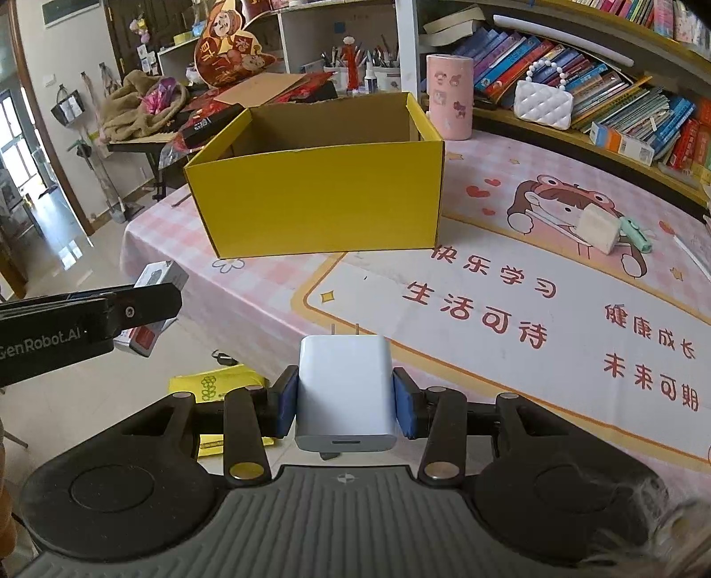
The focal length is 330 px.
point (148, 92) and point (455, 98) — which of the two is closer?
point (455, 98)

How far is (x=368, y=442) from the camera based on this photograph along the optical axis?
116 mm

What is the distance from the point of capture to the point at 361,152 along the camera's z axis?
0.873 feet

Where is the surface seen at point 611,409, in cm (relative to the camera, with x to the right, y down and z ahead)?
(22.0, 9.3, 19.4)

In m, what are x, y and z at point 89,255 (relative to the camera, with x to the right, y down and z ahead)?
(-1.847, -0.291, 1.887)

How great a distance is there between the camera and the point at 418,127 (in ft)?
1.119

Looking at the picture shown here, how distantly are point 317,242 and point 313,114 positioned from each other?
0.753ft

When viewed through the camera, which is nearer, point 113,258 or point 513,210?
point 513,210

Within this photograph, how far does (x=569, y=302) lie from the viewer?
0.902 ft

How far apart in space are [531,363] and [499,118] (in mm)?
578

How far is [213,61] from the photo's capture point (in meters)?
0.794

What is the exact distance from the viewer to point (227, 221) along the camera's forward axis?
0.326m

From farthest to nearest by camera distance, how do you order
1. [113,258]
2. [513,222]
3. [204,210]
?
[113,258] → [513,222] → [204,210]

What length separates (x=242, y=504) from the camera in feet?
0.154

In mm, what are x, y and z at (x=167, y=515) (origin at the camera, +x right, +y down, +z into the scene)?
(-29, 36, 40)

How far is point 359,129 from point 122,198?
8.578 feet

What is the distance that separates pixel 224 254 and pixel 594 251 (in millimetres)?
447

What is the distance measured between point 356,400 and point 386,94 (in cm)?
43.6

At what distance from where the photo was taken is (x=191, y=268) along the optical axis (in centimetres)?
36.2

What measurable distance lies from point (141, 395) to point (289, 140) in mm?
1128

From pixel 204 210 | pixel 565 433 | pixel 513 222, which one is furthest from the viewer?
pixel 513 222

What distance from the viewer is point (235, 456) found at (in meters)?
0.061

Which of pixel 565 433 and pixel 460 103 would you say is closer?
pixel 565 433
